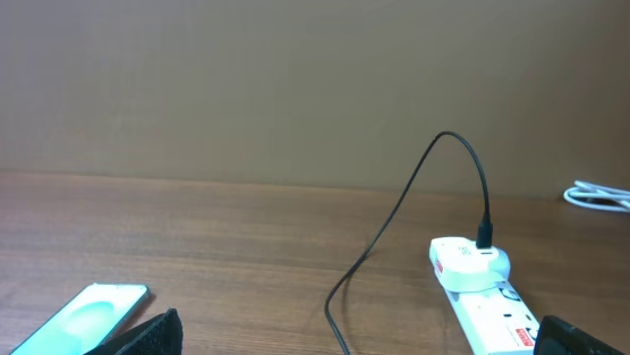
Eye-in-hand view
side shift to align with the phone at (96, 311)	left: 25.4 cm
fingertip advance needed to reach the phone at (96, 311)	20.0 cm
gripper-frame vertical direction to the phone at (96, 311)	down
